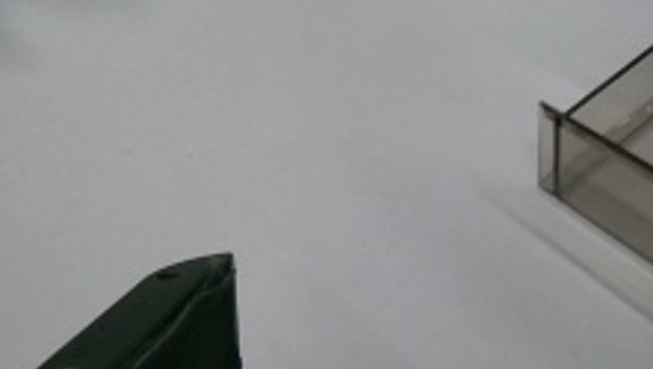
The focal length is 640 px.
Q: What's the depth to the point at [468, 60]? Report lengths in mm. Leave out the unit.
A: 216
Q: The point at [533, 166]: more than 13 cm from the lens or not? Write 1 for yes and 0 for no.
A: 1
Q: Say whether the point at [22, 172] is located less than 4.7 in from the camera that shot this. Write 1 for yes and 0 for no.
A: 0
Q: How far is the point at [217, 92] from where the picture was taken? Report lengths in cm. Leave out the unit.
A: 23.3
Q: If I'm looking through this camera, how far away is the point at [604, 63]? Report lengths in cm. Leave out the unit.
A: 20.0
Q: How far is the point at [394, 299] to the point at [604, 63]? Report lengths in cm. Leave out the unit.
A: 10.8
